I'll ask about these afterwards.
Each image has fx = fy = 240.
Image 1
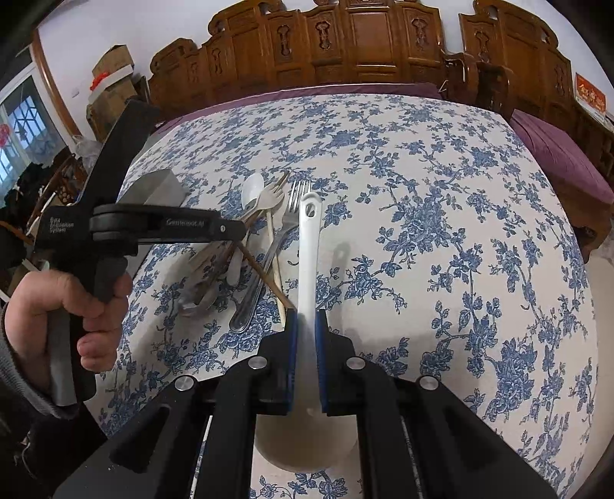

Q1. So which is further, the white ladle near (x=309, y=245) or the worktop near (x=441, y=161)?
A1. worktop

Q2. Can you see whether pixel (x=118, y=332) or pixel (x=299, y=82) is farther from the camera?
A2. pixel (x=299, y=82)

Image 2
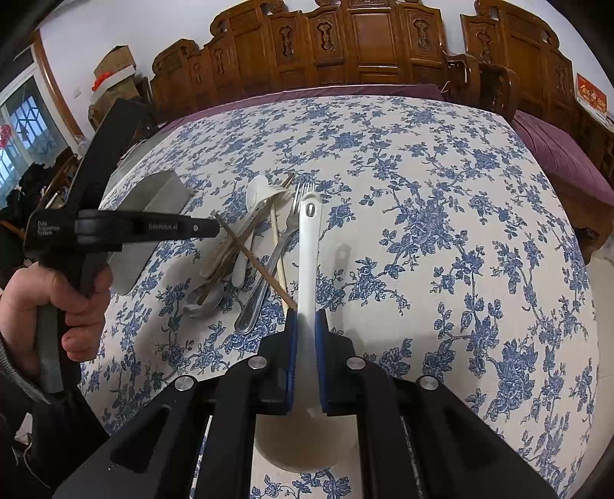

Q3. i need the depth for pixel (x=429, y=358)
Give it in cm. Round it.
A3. 15

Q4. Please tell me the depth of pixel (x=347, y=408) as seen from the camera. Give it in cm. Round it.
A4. 7

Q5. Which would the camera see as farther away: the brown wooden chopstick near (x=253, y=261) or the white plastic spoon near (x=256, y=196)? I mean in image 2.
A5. white plastic spoon

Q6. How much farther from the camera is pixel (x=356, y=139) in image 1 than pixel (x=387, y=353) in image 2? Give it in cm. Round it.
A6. 18

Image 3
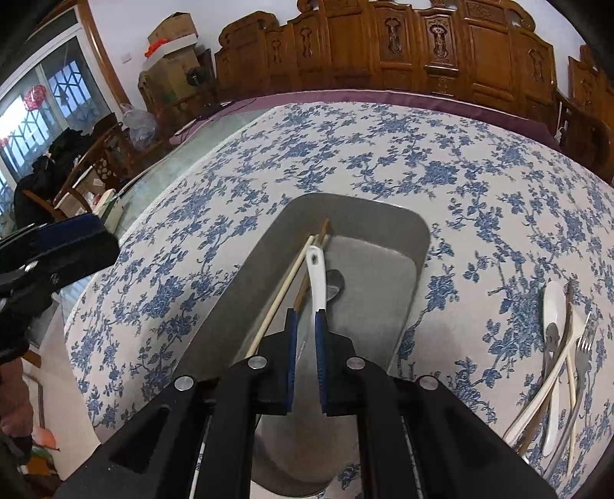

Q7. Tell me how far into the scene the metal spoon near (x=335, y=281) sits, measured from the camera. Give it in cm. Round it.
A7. 20

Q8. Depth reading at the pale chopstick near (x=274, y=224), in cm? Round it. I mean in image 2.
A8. 26

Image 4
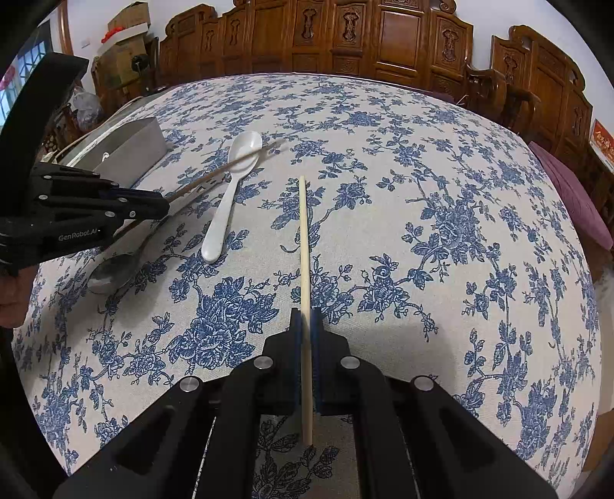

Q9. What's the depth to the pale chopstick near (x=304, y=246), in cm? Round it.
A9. 16

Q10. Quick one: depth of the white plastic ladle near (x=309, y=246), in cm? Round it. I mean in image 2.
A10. 14

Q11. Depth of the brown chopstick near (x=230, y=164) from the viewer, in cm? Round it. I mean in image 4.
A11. 21

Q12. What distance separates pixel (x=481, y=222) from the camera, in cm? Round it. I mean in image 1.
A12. 20

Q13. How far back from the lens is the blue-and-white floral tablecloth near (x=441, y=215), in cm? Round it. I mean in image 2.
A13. 22

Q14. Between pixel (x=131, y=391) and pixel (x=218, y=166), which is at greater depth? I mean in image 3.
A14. pixel (x=218, y=166)

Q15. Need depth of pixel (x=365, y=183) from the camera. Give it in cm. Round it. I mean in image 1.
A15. 27

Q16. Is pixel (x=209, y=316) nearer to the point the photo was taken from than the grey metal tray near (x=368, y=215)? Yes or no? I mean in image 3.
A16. yes

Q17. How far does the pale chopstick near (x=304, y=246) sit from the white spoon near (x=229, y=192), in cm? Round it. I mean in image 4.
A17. 9

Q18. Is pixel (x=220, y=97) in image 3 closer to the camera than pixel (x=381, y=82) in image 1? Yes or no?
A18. no

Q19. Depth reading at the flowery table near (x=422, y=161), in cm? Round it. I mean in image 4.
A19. 22

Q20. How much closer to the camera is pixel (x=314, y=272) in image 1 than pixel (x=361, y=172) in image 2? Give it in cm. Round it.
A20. 15

